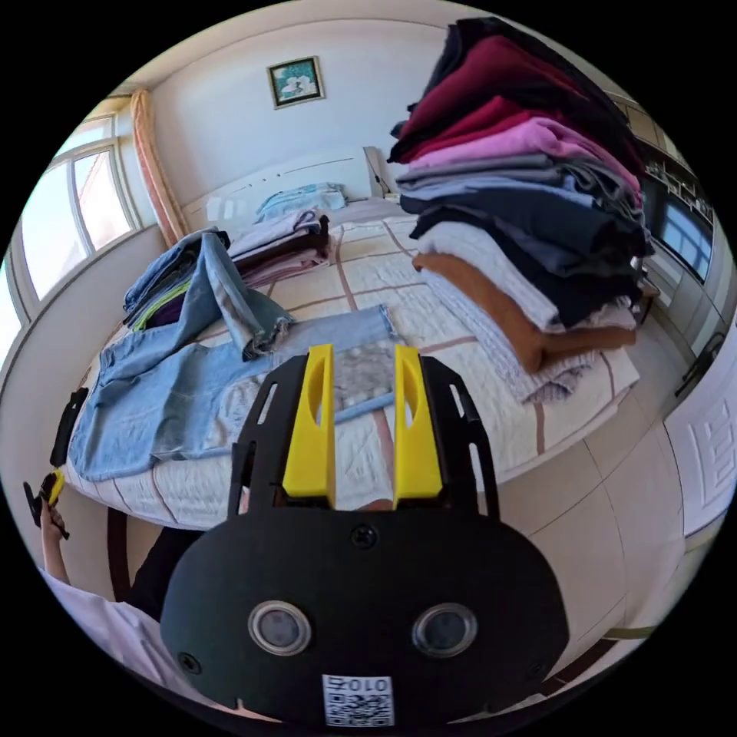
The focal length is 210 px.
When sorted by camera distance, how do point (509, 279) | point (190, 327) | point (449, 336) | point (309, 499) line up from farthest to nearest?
point (190, 327)
point (449, 336)
point (509, 279)
point (309, 499)

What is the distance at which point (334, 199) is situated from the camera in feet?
4.545

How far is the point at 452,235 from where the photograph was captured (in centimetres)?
25.5

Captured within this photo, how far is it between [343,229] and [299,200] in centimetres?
106.1

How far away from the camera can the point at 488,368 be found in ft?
0.843

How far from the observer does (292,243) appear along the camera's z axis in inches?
18.80

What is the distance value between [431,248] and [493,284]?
171 mm

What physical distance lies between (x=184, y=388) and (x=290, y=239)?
0.429 metres

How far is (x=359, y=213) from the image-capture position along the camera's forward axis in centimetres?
108.0

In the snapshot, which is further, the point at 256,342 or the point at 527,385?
the point at 256,342

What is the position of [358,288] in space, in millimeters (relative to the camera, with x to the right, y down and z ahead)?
(-22, -190, 442)

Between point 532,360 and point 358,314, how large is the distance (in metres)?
0.277

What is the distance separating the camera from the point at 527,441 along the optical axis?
22.3 centimetres

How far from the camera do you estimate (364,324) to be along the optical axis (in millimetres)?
346

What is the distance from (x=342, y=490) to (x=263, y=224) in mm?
750

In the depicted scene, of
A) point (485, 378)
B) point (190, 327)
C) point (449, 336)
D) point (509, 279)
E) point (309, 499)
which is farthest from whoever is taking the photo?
point (190, 327)

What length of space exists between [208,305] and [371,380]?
0.433m

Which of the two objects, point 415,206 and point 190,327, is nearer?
point 415,206

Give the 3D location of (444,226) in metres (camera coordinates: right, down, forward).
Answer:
(0.115, -0.228, 0.269)

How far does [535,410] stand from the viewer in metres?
0.220

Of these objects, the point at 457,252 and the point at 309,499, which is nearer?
the point at 309,499

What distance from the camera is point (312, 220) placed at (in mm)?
453

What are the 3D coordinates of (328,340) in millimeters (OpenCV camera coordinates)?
(-65, -57, 336)
